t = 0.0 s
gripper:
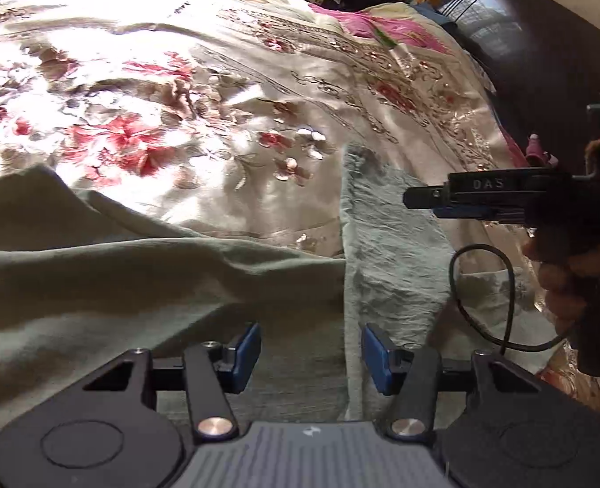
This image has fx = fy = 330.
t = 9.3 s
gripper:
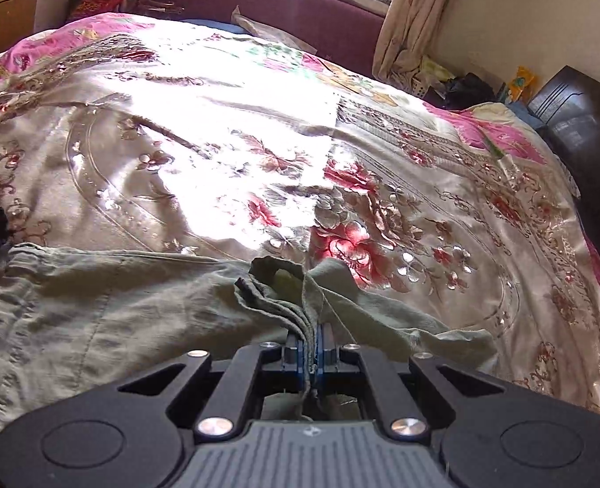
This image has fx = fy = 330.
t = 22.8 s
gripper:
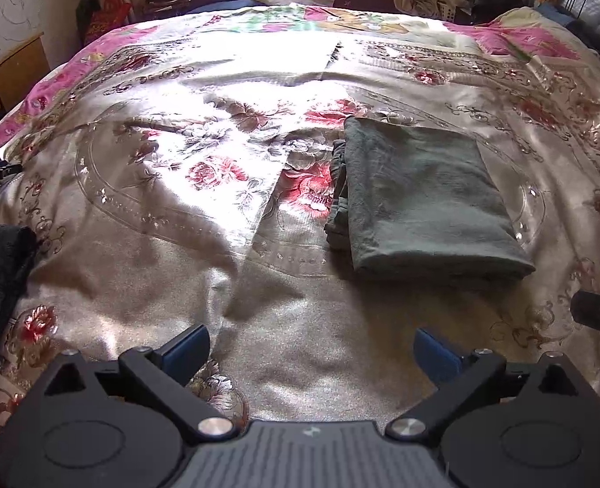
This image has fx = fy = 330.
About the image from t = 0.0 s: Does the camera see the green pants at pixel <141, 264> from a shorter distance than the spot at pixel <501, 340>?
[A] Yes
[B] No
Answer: [A]
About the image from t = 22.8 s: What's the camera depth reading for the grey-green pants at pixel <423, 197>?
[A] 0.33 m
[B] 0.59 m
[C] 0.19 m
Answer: [A]
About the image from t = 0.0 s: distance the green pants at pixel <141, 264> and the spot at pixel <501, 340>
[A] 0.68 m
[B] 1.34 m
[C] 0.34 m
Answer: [C]
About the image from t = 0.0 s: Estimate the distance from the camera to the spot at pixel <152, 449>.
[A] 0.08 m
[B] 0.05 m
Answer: [B]
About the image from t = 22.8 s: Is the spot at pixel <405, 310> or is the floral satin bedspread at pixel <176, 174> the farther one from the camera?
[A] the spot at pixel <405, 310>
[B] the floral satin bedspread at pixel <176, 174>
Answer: [B]
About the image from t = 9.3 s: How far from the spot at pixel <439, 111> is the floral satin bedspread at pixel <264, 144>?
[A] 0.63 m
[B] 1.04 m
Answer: [B]
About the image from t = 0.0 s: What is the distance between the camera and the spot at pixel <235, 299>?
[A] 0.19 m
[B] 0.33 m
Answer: [A]
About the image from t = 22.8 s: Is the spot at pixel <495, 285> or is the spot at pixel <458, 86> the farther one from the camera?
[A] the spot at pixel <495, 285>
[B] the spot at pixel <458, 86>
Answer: [B]
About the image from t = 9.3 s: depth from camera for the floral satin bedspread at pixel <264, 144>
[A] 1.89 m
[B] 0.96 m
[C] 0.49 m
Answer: [C]
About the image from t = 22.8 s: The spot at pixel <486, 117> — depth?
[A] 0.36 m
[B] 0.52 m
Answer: [B]
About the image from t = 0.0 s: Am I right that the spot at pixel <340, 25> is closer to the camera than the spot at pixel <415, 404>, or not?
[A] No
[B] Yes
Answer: [A]
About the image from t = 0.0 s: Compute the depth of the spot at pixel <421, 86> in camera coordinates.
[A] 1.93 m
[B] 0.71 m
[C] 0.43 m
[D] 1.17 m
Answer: [B]
